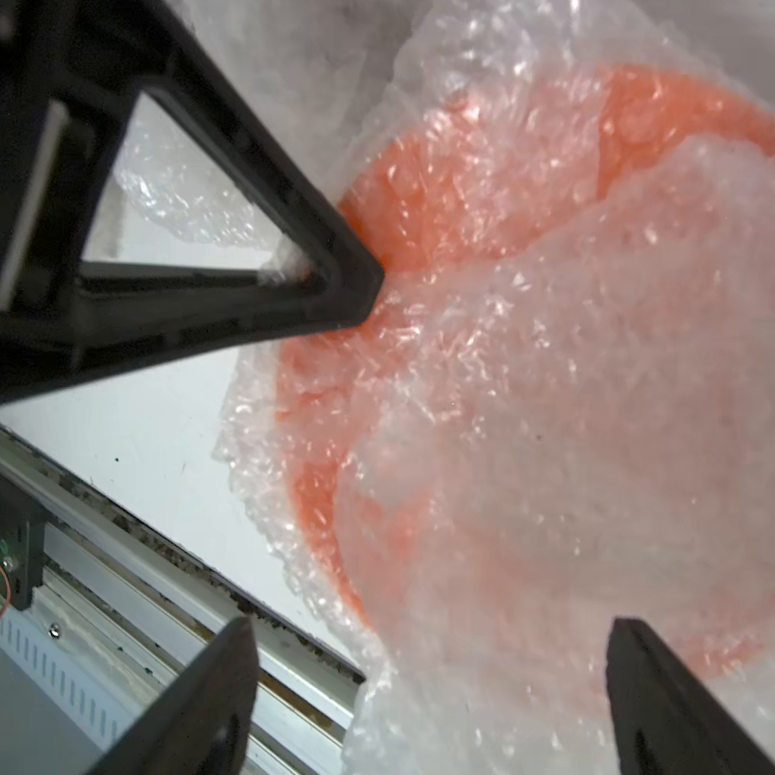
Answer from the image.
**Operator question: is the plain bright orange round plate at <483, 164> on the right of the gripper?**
yes

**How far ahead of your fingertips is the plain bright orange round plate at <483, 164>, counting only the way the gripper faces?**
2.4 inches

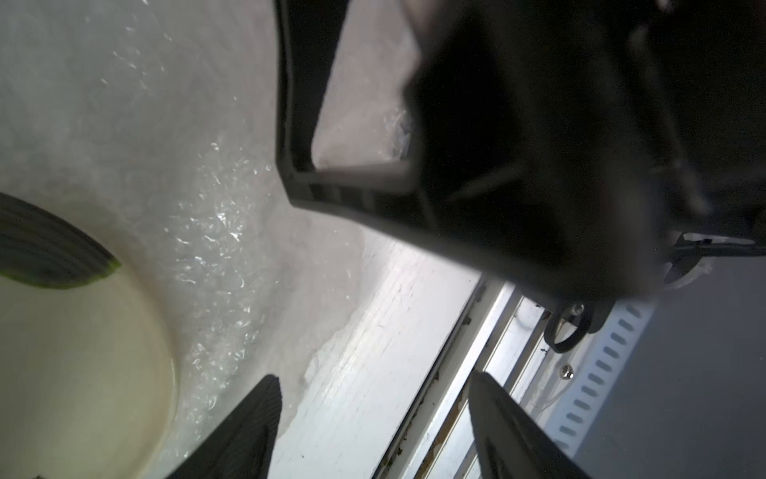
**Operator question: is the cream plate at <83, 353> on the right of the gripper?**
no

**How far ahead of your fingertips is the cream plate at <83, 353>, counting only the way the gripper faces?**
1.1 inches

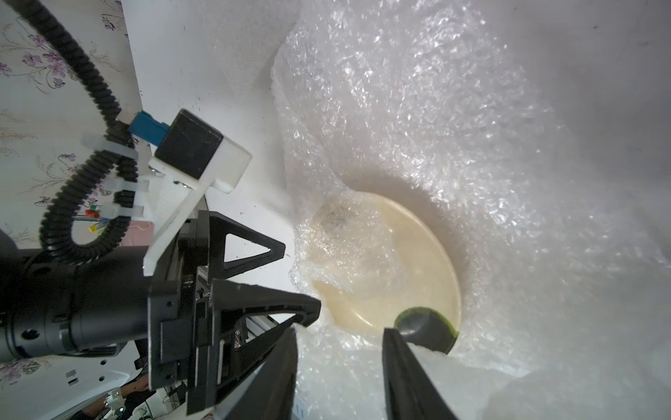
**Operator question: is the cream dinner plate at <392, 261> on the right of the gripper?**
yes

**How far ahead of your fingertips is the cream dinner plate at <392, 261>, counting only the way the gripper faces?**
4.1 inches

